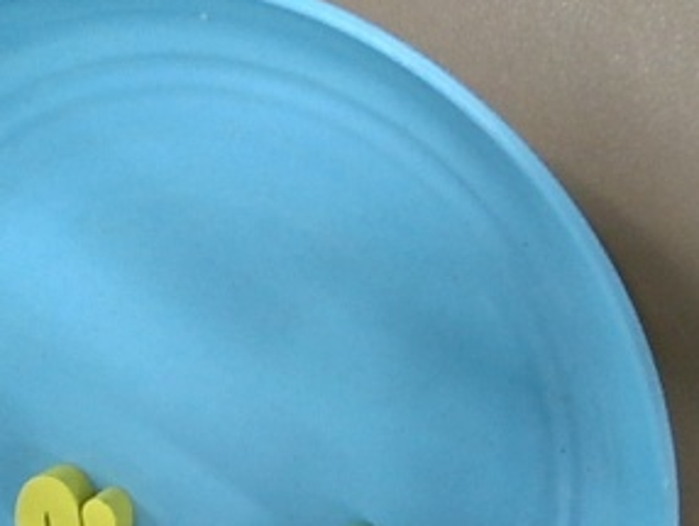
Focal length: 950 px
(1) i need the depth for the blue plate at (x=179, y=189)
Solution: 7.4 inches.
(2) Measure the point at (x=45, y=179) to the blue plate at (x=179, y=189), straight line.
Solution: 1.1 inches.
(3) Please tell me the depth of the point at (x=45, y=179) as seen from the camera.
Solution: 7.6 inches.
